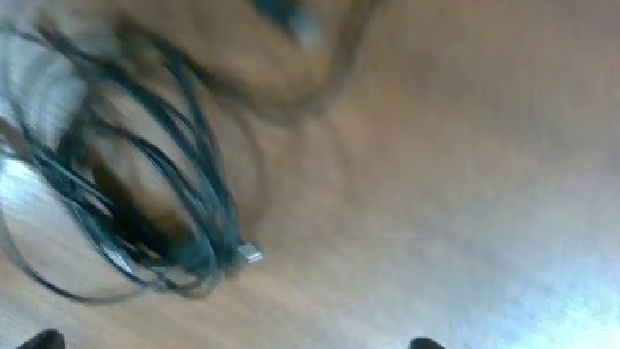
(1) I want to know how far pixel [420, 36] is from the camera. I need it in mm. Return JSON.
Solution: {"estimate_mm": 223}
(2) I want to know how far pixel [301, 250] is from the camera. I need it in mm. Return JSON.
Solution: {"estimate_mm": 255}
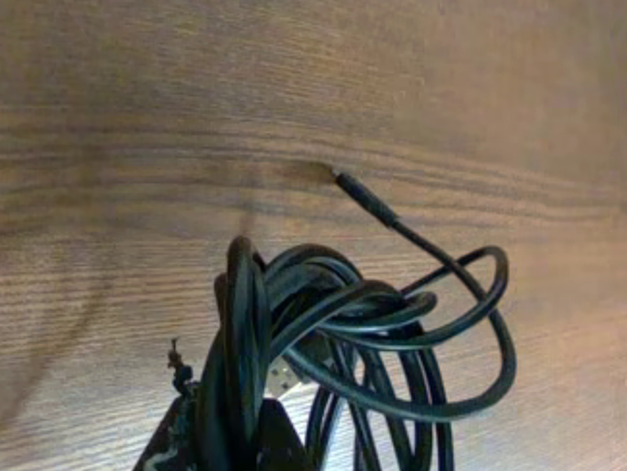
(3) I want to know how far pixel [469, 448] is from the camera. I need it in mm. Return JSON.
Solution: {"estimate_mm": 344}
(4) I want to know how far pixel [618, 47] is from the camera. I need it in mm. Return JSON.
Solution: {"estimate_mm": 518}
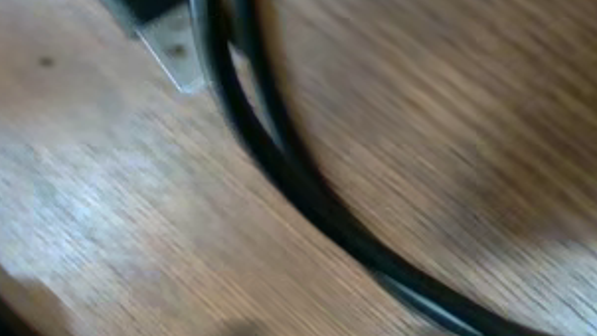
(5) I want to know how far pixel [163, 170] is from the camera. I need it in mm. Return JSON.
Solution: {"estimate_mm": 138}
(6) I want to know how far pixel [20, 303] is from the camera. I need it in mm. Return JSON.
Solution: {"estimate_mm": 198}
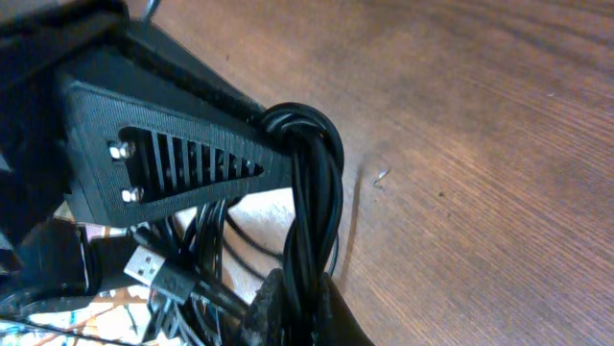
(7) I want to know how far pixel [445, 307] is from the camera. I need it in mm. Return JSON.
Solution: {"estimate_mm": 187}
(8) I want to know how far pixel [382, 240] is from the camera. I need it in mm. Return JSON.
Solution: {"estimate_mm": 216}
